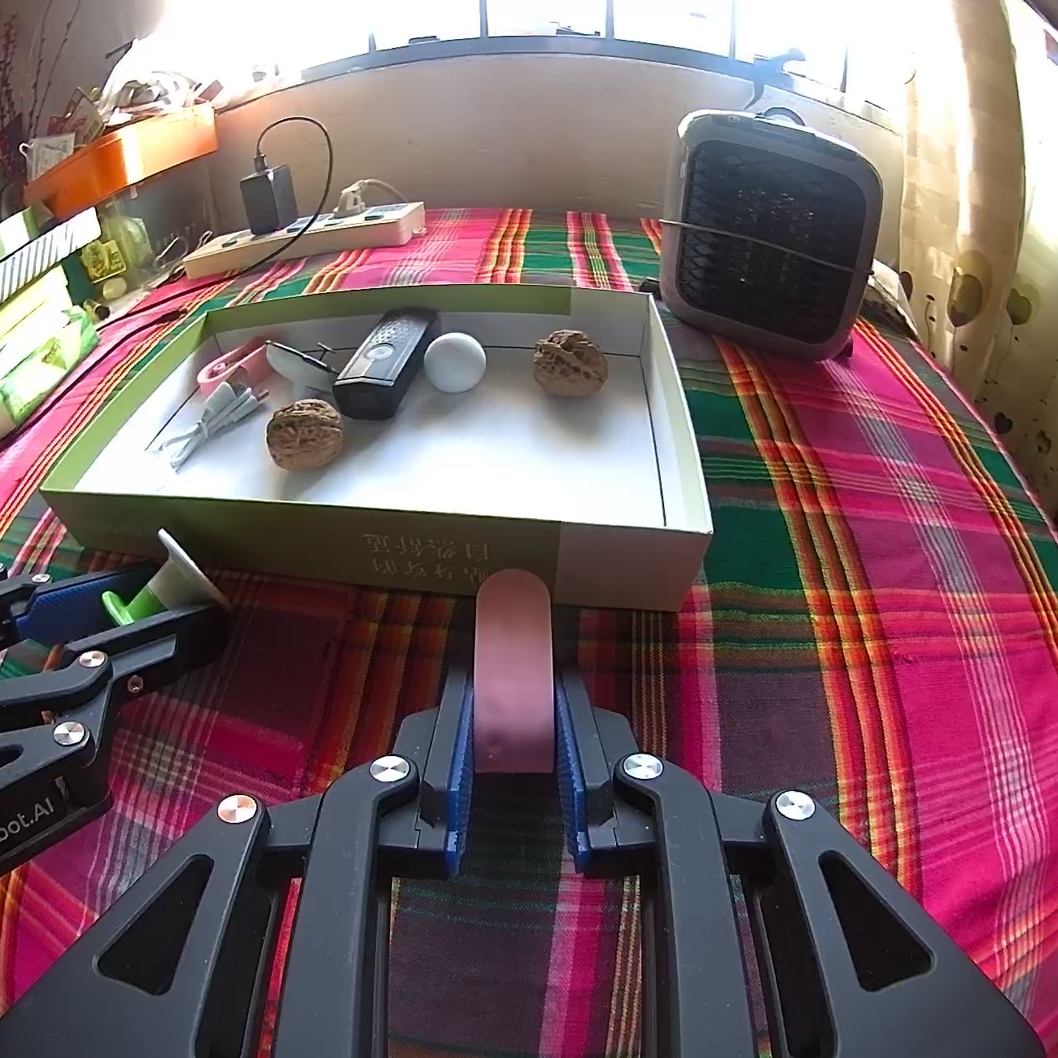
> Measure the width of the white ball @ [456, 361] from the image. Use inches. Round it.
1 inch
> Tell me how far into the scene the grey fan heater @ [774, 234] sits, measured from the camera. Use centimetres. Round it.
19 centimetres
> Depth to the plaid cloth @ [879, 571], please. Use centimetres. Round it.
15 centimetres
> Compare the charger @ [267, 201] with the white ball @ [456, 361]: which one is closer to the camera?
The white ball
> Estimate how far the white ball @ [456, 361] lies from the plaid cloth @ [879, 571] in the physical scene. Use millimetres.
184 millimetres
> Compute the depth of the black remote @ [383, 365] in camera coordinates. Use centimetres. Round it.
18 centimetres
